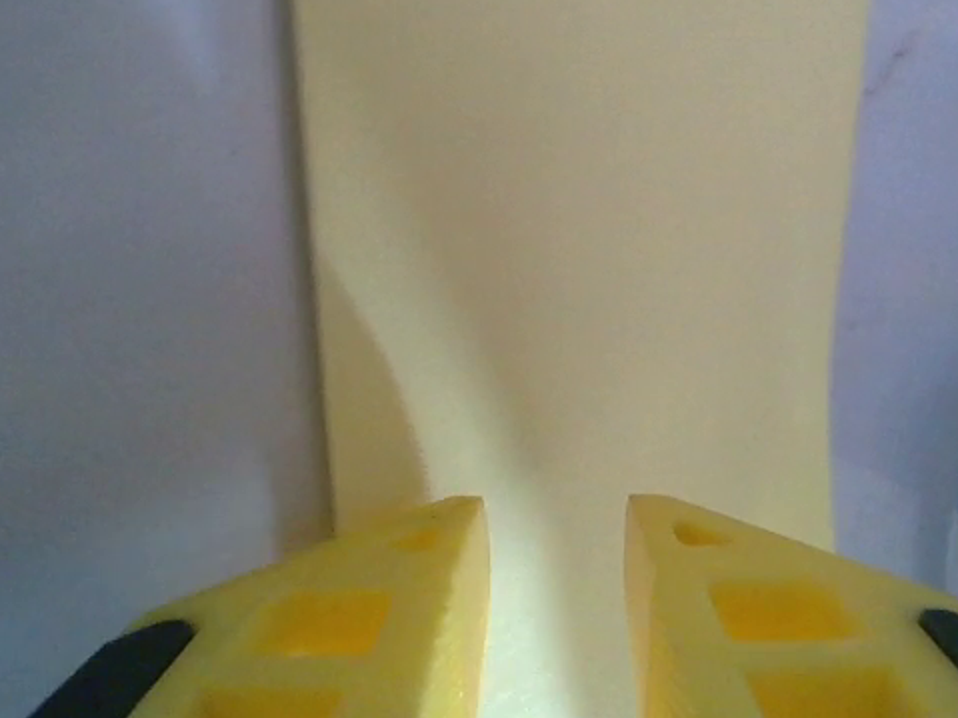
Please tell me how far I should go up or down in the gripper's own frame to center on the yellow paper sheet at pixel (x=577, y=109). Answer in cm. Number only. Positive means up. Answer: 4.5
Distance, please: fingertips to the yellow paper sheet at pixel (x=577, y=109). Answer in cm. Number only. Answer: 5.1
